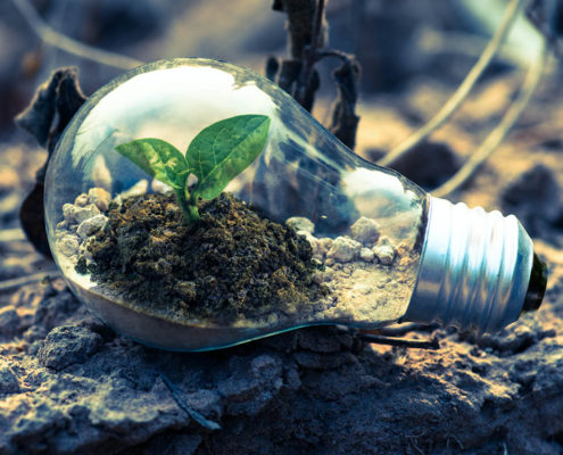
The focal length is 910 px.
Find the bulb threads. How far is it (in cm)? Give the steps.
Location: (473, 269)
Opposite edges: (468, 328), (479, 207)
Size in the image = sqrt((479 - 468)^2 + (328 - 207)^2) = 121 px
Actual size ≈ 2.5 cm
Distance = focal length * actual size / size in the image = 910 * 2.5 / 121 = 18.8 cm
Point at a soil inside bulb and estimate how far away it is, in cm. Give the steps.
Location: (201, 262)
Opposite edges: (85, 246), (326, 287)
Size in the image = sqrt((326 - 85)^2 + (287 - 246)^2) = 244 px
Actual size ≈ 5.0 cm
Distance = focal length * actual size / size in the image = 910 * 5.0 / 244 = 18.6 cm
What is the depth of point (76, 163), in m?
0.199
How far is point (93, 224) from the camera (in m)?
0.195
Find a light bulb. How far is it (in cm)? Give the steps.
Location: (281, 184)
Opposite edges: (49, 174), (544, 287)
Size in the image = sqrt((544 - 49)^2 + (287 - 174)^2) = 508 px
Actual size ≈ 11.0 cm
Distance = focal length * actual size / size in the image = 910 * 11.0 / 508 = 19.7 cm
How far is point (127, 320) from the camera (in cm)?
18.9
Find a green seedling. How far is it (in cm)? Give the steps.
Location: (201, 158)
Opposite edges: (147, 173), (266, 139)
Size in the image = sqrt((266 - 147)^2 + (173 - 139)^2) = 124 px
Actual size ≈ 2.5 cm
Distance = focal length * actual size / size in the image = 910 * 2.5 / 124 = 18.3 cm
